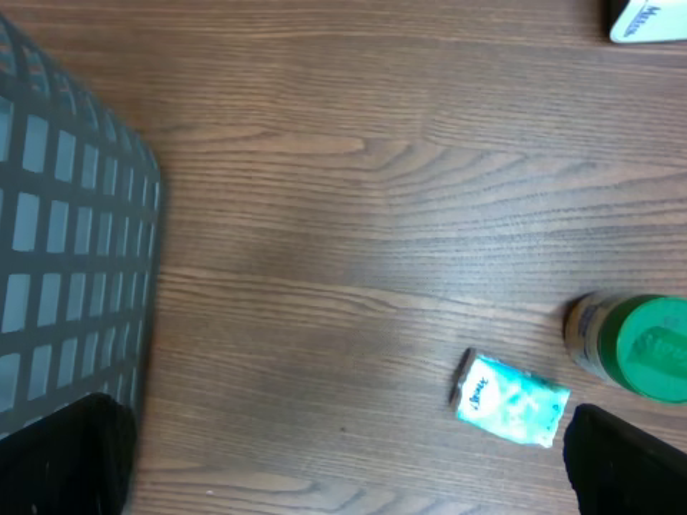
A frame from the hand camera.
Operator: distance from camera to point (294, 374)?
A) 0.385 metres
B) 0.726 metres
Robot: A) 0.385 metres
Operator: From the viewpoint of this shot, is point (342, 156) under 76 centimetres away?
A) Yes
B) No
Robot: A) Yes
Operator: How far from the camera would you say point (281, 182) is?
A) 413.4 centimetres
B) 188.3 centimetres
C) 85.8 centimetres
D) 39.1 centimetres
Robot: D) 39.1 centimetres
